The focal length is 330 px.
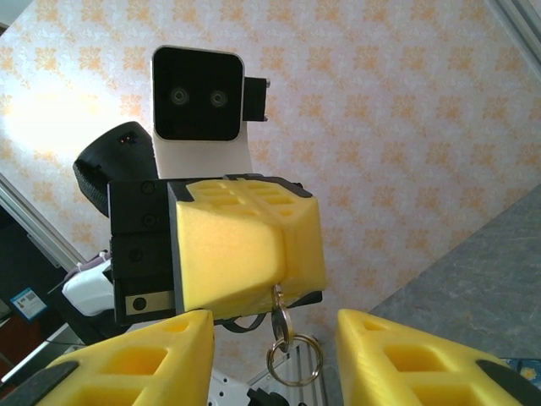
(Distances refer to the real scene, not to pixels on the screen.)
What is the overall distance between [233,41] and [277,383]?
0.726m

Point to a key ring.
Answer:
[294, 357]

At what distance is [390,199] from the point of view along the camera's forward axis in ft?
2.325

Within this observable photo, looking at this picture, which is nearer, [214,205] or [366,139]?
[214,205]

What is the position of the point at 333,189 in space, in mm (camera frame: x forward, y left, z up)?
(709, -127, 22)

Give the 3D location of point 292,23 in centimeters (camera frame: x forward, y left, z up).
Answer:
(65.3, -3.8, 35.2)

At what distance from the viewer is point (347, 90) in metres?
0.672

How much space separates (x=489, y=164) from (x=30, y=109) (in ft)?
3.245

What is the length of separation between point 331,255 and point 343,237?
0.163 ft

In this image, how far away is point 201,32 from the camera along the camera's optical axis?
2.177 feet

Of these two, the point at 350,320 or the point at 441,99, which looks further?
the point at 441,99

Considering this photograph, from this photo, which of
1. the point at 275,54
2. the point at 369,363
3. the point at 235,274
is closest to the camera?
the point at 369,363

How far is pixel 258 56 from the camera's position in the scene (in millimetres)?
666

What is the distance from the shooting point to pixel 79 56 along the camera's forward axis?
2.248 ft

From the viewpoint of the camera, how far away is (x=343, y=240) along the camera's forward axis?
72.8cm

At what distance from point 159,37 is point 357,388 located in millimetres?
748

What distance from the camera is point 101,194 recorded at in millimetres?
222

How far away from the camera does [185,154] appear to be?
16.9cm
